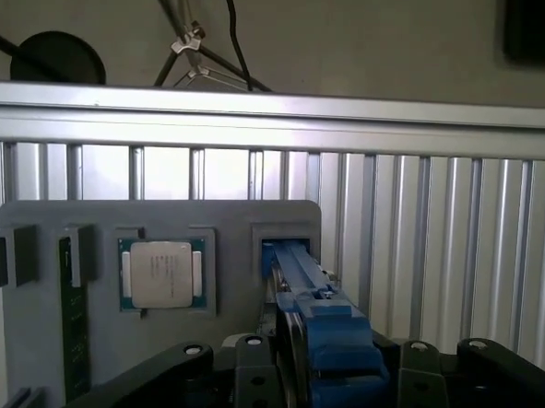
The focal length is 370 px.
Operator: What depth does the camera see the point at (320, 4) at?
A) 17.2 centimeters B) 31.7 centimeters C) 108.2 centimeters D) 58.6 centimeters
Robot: C)
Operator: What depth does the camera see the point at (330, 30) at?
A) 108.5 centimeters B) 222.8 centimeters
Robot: A)
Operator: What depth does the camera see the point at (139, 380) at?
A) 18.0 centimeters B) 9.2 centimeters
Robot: B)
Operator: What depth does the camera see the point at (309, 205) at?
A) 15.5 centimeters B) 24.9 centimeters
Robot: B)
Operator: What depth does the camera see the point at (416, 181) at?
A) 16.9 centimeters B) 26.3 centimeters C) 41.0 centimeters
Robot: B)
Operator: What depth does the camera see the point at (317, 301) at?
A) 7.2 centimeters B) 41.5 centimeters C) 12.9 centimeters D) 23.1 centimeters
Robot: C)
